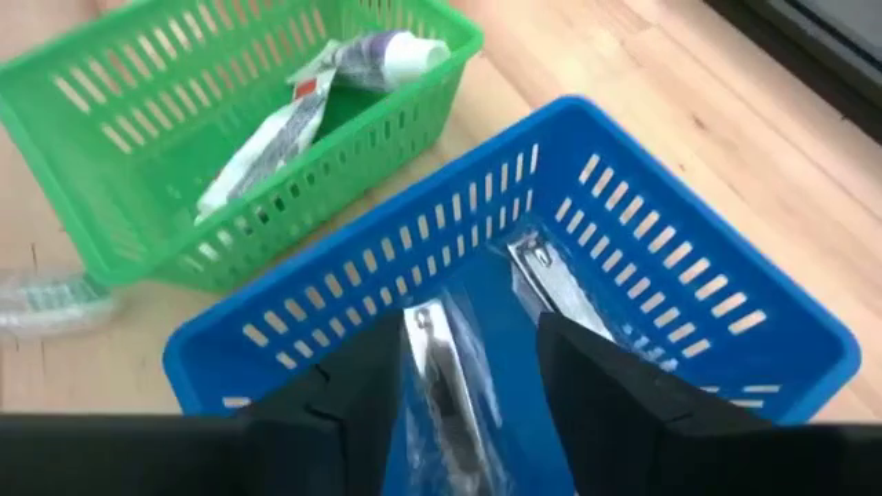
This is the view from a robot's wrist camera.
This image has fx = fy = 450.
The jaws are nearer to one of the blue basket @ <681, 283> and the green basket @ <135, 102>, namely the blue basket.
